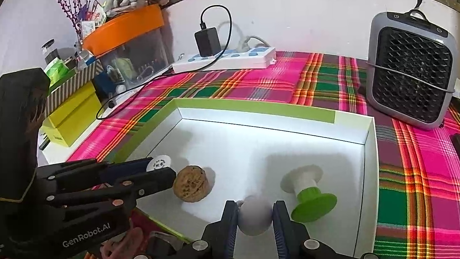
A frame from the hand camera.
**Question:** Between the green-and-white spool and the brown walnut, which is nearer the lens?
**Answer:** the green-and-white spool

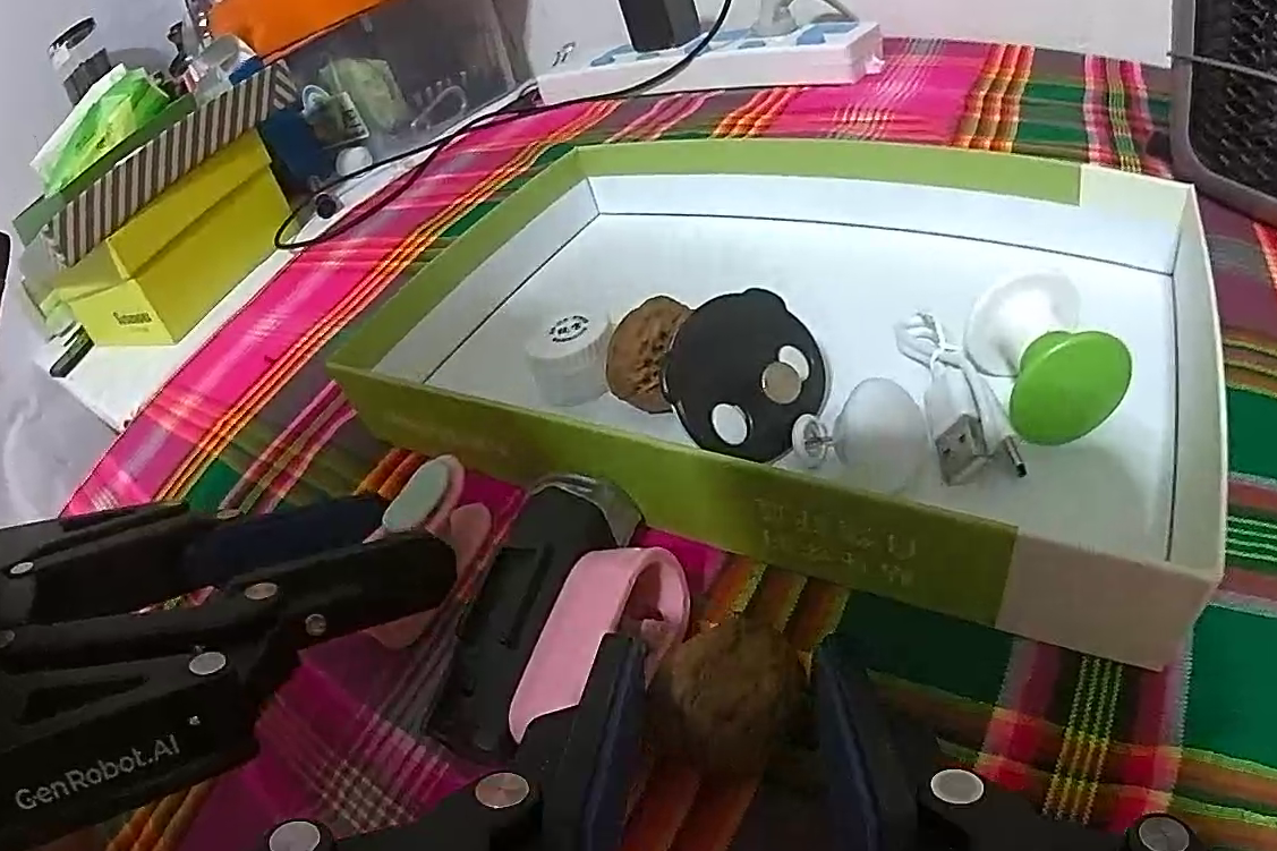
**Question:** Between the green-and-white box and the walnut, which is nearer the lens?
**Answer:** the walnut

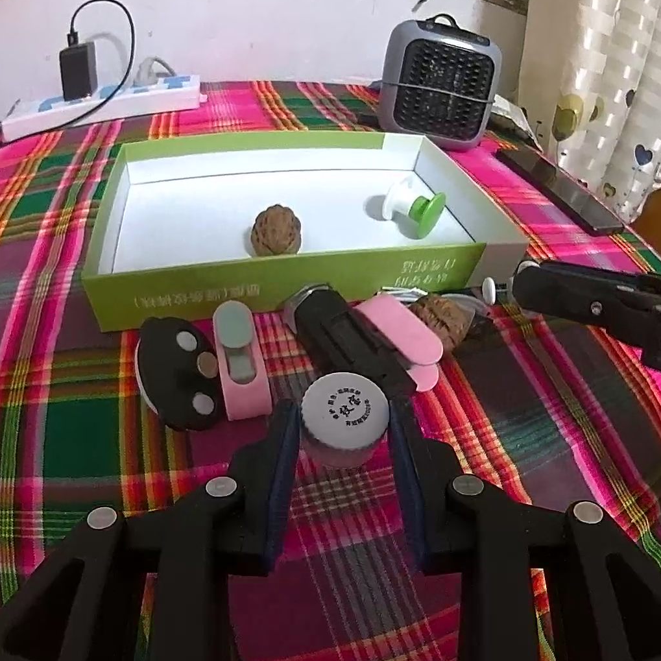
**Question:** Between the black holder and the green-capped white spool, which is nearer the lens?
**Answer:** the black holder

